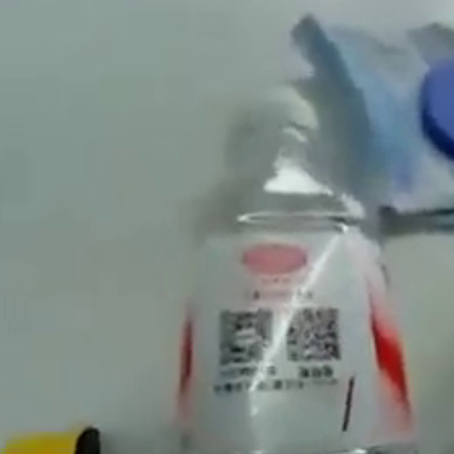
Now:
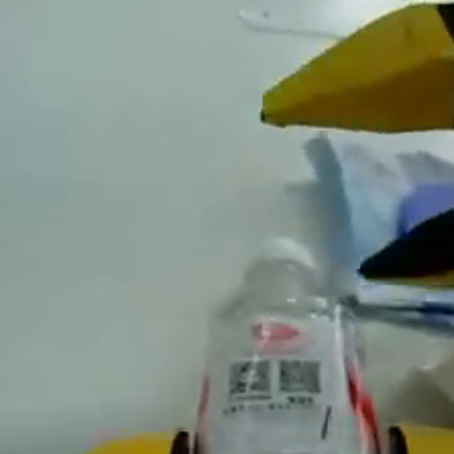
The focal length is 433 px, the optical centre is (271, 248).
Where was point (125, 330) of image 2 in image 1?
[116, 320]
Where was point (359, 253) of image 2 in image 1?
[383, 150]
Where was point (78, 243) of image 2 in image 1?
[40, 224]
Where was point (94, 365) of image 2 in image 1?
[89, 374]
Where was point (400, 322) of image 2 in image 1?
[447, 228]
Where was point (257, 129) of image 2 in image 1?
[232, 37]
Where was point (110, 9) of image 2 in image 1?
out of view
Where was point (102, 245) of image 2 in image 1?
[69, 218]
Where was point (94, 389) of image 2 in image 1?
[95, 406]
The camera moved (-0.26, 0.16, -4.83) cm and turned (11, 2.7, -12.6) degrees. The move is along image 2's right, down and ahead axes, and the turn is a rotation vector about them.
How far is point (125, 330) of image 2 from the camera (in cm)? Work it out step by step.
Match in image 1: (116, 320)
Lens distortion: too large to triangulate
Estimated depth ≈ 18.0 cm
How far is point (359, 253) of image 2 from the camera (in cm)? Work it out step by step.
Match in image 1: (383, 150)
Lens distortion: too large to triangulate
Estimated depth ≈ 22.6 cm
